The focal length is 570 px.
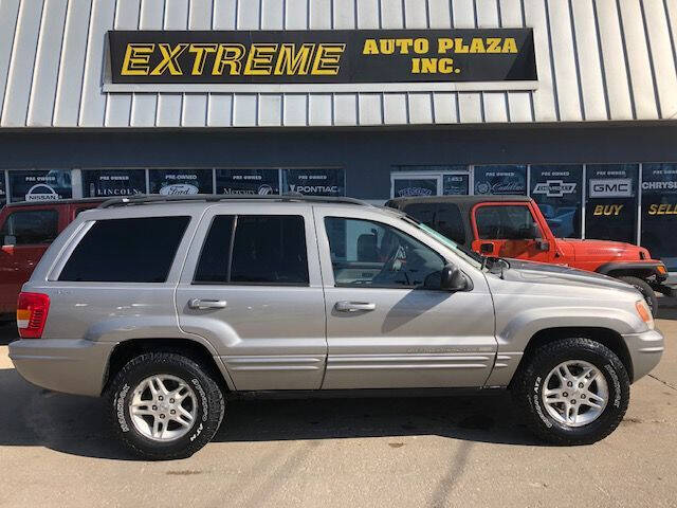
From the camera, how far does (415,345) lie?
3.87 m

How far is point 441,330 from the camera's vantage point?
3883 mm

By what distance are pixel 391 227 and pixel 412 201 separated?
9.75 ft

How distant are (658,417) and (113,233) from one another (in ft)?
14.4

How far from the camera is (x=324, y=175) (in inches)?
436

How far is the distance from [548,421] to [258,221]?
97.0 inches

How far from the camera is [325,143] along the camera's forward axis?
10883 mm

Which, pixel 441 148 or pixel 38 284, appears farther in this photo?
pixel 441 148

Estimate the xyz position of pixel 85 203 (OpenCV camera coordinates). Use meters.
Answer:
(-3.27, -0.65, 7.31)

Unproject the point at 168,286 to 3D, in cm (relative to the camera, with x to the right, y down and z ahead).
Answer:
(-115, 22, 383)

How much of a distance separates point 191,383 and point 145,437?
491mm

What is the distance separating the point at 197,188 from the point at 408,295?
8079 mm

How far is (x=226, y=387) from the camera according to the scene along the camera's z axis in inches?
158

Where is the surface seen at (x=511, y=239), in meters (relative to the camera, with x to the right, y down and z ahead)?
(2.09, -0.17, 6.83)

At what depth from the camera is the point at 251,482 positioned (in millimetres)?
3545

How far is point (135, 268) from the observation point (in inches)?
154

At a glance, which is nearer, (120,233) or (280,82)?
(120,233)

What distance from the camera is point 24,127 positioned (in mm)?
9930

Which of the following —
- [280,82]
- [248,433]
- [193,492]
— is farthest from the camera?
[280,82]

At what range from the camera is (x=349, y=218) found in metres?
4.04

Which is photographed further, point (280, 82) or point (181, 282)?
point (280, 82)

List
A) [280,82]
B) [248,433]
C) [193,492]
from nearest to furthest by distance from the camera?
1. [193,492]
2. [248,433]
3. [280,82]

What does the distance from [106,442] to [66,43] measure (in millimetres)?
8571
